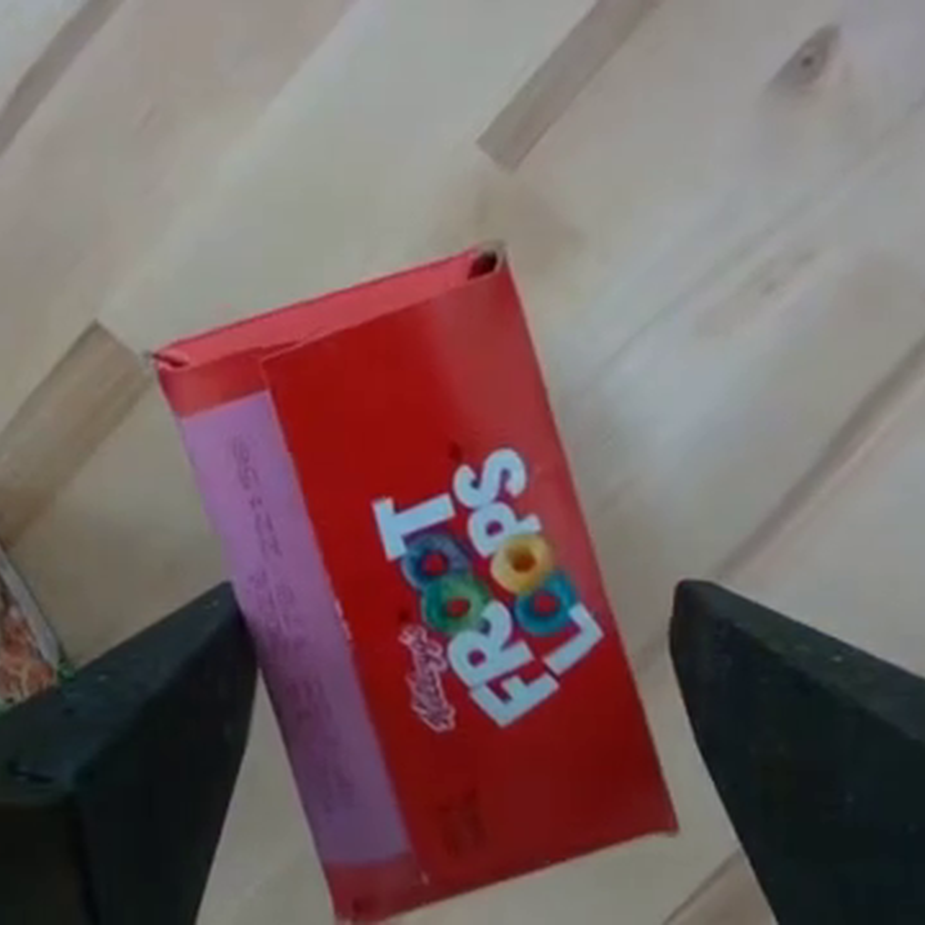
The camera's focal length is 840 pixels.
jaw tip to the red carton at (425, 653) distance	1.7 centimetres
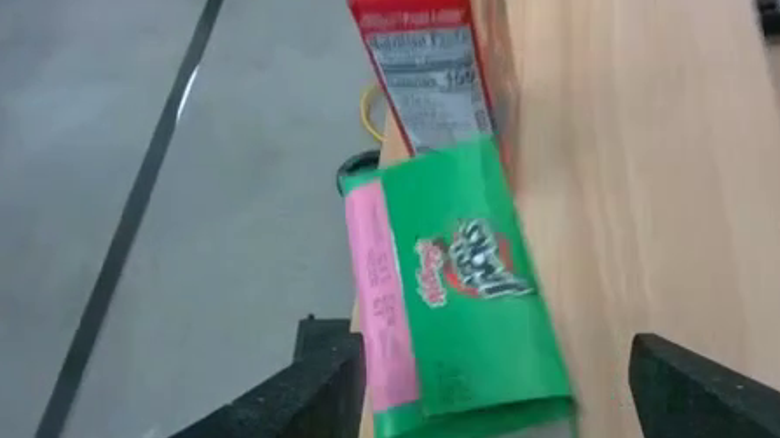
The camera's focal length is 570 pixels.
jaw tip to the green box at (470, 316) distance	1.1 centimetres
